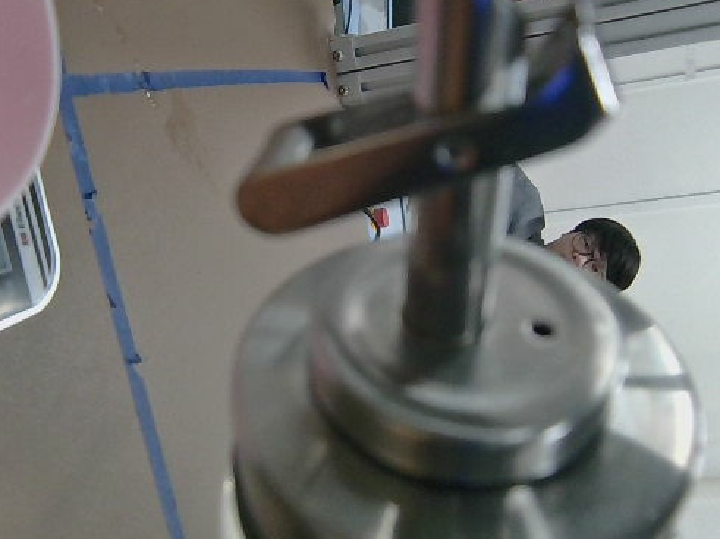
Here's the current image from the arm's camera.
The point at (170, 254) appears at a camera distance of 36 centimetres.
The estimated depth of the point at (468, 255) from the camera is 11 centimetres.
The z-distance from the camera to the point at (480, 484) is 10 centimetres.
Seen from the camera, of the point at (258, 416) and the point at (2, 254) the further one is the point at (2, 254).
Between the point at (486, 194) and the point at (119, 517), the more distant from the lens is the point at (119, 517).
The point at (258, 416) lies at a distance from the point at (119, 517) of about 22 centimetres.
